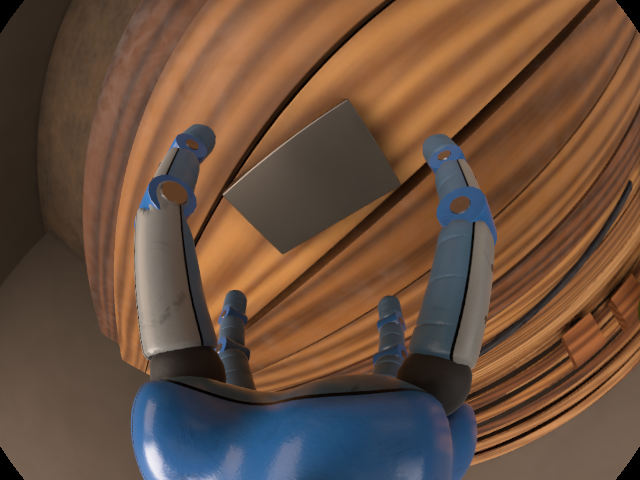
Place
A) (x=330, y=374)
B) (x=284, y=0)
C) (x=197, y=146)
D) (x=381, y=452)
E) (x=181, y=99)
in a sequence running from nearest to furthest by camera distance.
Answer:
1. (x=381, y=452)
2. (x=197, y=146)
3. (x=284, y=0)
4. (x=181, y=99)
5. (x=330, y=374)

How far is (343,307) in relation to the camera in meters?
0.34

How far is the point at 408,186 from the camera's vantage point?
0.774ft

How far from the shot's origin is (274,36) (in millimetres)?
139

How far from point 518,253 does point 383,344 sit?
34.0 centimetres

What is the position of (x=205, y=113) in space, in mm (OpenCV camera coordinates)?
(-110, -121, 178)

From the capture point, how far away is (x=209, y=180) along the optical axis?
0.723ft

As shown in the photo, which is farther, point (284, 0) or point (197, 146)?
point (284, 0)

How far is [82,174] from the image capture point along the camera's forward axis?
3.032 feet

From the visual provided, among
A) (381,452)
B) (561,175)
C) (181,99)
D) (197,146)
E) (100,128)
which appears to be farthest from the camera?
(100,128)

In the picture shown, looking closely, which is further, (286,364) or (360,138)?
(286,364)

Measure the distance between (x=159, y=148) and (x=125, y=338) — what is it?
0.69 metres

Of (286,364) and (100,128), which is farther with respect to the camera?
(286,364)

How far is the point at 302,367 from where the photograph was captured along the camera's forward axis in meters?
0.50

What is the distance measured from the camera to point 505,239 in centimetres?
27.1

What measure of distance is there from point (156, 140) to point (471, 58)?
337 millimetres

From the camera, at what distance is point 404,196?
0.23 metres

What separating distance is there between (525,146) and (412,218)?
0.18 metres

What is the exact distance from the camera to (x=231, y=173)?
0.714 ft

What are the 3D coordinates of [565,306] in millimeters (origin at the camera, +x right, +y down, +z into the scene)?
(846, 229, 437)

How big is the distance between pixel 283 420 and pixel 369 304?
13.12 inches

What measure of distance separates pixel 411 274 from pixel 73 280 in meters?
2.62

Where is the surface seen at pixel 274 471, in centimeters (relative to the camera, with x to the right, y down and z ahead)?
(-0.6, 3.0, 1.8)
